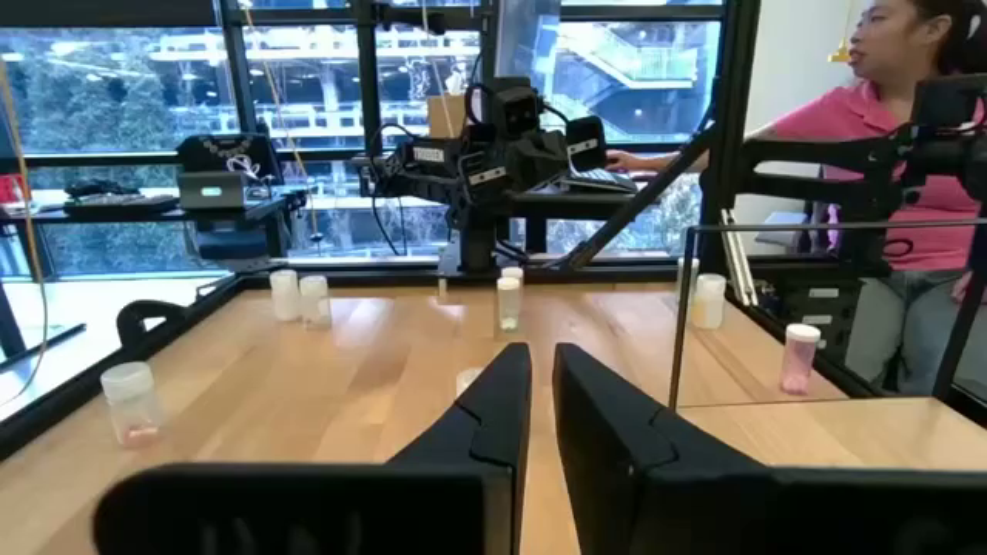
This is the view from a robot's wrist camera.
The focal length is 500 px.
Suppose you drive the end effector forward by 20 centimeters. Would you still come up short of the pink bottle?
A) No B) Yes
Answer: B)
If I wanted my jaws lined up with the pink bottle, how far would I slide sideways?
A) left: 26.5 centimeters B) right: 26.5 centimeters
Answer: B)
